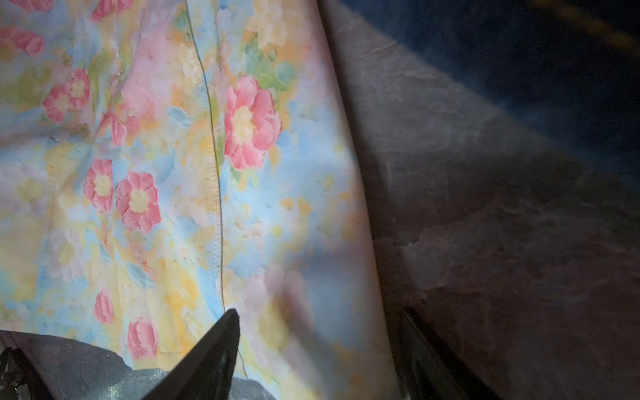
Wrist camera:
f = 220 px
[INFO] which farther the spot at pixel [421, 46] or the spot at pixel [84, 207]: the spot at pixel [84, 207]
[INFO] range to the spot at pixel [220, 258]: 12.5 centimetres
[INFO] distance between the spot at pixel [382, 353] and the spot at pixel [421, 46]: 12.0 centimetres
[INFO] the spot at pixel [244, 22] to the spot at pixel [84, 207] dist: 22.1 centimetres
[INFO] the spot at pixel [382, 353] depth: 8.8 centimetres
